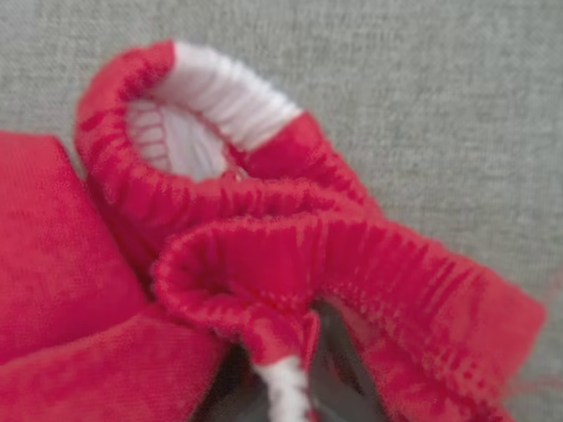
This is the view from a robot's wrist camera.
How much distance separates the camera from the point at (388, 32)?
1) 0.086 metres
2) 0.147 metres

1)

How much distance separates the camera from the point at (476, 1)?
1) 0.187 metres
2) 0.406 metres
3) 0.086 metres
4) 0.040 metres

3)

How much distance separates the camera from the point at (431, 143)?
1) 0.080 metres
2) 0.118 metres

1)

